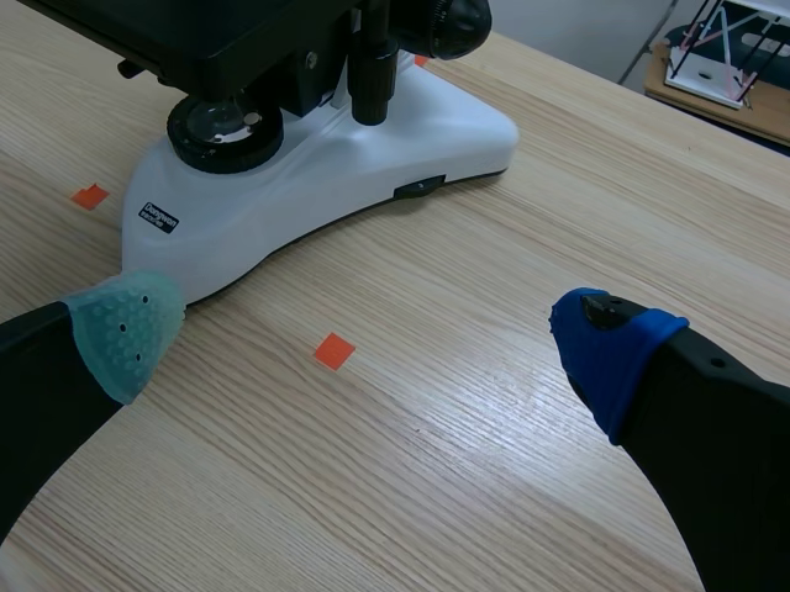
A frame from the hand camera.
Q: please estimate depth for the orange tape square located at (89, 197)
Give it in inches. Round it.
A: Approximately 14 inches
